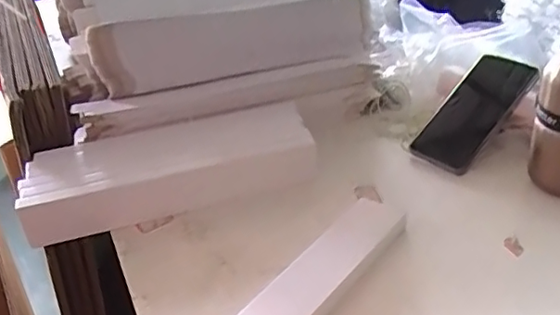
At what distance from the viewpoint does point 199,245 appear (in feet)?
1.807

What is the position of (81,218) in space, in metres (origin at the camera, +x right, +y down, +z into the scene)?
(-0.196, 0.060, 0.563)

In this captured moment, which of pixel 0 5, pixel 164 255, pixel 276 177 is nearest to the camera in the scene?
pixel 164 255

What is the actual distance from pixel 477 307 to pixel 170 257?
279mm

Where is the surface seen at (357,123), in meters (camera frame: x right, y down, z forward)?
(0.096, -0.042, 0.708)

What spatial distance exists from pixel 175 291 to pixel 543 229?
13.72 inches

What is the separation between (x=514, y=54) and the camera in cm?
71.8

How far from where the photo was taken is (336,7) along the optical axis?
0.728m

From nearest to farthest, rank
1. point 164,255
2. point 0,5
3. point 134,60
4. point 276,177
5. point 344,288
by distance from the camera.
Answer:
point 344,288
point 164,255
point 276,177
point 134,60
point 0,5

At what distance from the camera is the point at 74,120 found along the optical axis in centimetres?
66.8

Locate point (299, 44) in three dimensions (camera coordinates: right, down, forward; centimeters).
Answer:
(2.6, -14.7, 74.0)

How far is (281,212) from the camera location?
590 millimetres

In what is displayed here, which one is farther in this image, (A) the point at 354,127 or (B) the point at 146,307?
(A) the point at 354,127

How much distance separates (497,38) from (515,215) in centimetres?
26.3

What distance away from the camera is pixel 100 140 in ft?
2.173

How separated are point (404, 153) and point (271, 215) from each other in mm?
191

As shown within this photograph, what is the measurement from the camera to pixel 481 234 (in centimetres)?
54.2

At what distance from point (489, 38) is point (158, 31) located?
0.411m

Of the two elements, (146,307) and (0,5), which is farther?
(0,5)

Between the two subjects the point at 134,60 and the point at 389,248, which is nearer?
the point at 389,248

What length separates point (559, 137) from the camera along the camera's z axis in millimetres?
551

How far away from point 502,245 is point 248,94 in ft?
1.091

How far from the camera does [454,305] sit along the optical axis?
47.6 cm
